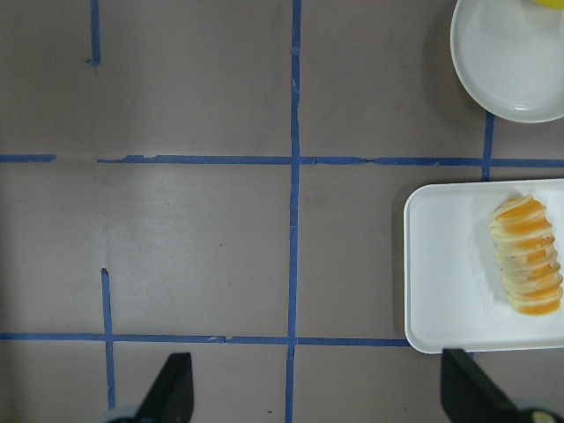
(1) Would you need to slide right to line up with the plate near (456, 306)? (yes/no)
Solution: yes
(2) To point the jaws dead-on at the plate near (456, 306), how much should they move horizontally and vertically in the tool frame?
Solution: right 21.2 centimetres; down 10.7 centimetres
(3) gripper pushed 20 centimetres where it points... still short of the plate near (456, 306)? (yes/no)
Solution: yes
